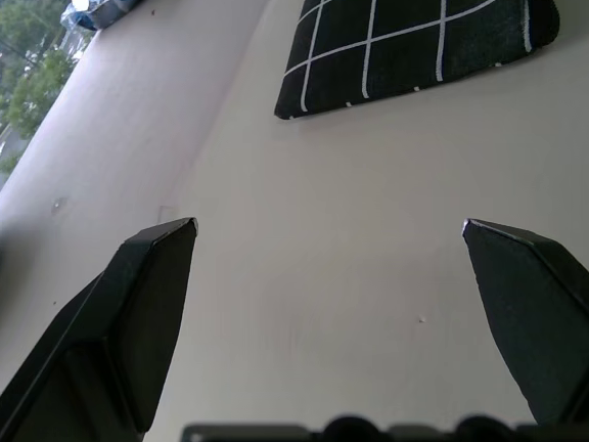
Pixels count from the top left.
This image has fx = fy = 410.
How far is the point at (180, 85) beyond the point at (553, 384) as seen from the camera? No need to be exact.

10 in

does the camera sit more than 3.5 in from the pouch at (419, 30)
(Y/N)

Y

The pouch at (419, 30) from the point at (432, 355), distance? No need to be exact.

6 in

